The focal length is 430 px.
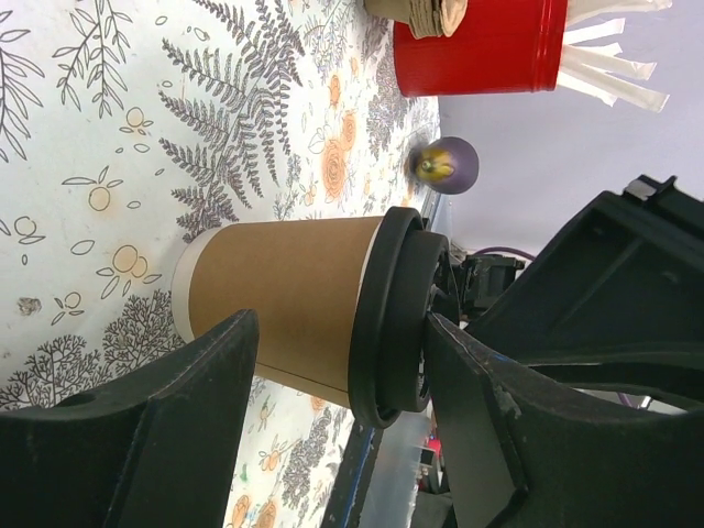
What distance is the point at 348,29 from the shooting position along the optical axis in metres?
0.323

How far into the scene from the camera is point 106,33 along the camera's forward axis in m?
0.143

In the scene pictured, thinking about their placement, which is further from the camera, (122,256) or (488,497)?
(122,256)

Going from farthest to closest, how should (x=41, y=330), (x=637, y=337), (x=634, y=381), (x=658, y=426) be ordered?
(x=634, y=381)
(x=637, y=337)
(x=41, y=330)
(x=658, y=426)

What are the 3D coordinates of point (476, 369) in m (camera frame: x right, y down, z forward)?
(0.028, 0.022, 0.092)

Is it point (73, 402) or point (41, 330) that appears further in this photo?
point (41, 330)

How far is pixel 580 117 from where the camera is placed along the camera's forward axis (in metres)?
0.655

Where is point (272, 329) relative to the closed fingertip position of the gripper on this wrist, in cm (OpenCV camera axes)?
(-2.4, 0.4, 0.6)

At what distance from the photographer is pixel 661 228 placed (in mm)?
157

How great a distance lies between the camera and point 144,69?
159 millimetres

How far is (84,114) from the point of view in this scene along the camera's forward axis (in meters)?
0.139

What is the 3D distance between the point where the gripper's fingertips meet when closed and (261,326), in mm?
30

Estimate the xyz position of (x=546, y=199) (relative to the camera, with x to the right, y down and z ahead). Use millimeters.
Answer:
(372, -125, 788)

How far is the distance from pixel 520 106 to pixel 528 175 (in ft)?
0.451

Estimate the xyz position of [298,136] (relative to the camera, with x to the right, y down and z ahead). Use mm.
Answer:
(-28, -82, 272)

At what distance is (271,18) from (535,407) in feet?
0.775

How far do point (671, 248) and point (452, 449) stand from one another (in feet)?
0.373

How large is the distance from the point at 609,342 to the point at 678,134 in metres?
0.649

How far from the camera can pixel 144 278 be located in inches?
6.69

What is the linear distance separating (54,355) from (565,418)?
0.148m

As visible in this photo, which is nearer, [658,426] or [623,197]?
[658,426]

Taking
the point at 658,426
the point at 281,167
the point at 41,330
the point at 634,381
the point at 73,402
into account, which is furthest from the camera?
the point at 281,167

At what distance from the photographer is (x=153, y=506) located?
7.1cm

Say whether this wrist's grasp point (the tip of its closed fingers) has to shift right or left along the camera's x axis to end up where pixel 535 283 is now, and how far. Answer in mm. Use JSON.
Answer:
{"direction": "right", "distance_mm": 80}

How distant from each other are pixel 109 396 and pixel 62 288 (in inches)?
3.31

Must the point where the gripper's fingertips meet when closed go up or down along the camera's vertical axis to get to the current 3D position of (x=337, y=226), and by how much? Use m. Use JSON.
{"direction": "up", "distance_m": 0.034}

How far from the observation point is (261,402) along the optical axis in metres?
0.263
